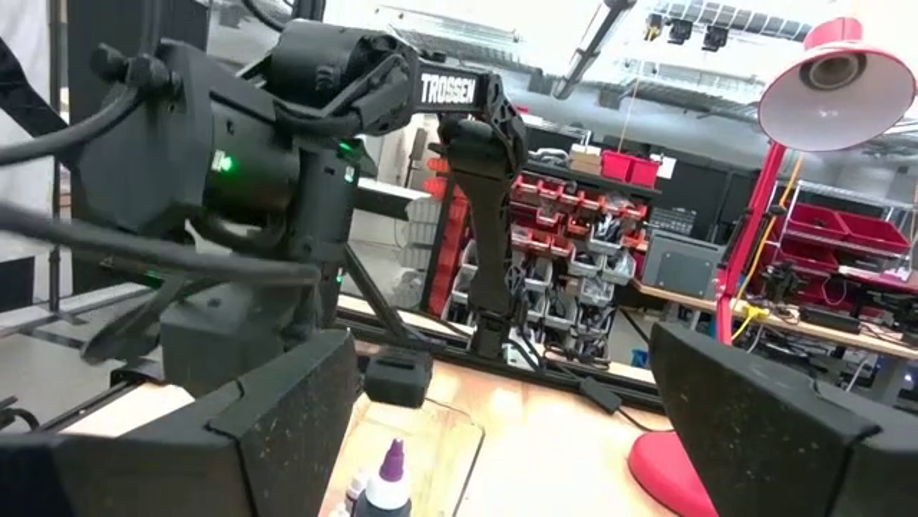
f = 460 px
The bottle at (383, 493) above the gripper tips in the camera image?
no
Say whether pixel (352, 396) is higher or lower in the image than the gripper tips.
lower
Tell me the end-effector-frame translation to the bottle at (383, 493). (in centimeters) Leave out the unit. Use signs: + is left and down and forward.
[5.9, 17.3, 11.5]
